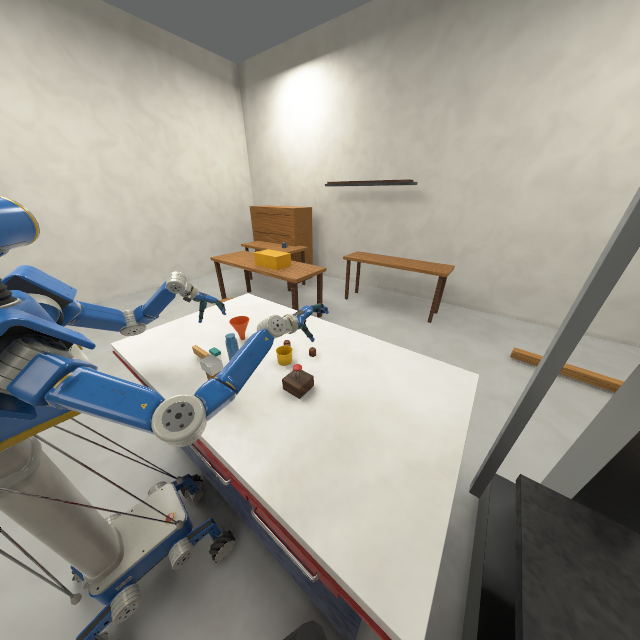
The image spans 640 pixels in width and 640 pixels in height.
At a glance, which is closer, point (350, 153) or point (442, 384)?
point (442, 384)

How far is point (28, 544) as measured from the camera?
4.145ft

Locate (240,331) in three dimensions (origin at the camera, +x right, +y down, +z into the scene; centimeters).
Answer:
(-45.6, 6.6, 133.6)

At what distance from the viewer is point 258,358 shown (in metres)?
0.627

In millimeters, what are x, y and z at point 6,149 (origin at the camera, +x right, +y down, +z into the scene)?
(-3949, -2147, 2936)

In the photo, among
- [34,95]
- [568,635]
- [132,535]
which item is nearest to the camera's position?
[568,635]

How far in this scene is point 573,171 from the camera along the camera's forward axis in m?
2.704

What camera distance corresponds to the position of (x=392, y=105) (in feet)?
11.411

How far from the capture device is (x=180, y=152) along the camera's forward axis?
440.1 cm

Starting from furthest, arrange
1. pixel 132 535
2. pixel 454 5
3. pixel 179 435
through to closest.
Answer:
pixel 454 5 > pixel 132 535 > pixel 179 435

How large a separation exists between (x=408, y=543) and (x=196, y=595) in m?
1.218

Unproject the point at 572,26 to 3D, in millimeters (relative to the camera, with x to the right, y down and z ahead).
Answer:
(2556, -2971, 2360)

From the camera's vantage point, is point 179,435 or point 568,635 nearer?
point 179,435

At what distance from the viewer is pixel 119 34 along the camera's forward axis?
11.162 ft

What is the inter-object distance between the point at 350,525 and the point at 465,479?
4.609 ft

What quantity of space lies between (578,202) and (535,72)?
5.015ft

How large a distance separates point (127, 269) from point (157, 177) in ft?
5.769

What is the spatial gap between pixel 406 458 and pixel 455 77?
443.4 centimetres

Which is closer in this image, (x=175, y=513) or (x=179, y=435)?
(x=179, y=435)

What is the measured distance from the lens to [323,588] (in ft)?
2.933

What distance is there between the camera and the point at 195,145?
4563 mm

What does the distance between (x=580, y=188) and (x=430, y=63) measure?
2.455 m

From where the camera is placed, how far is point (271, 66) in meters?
4.337
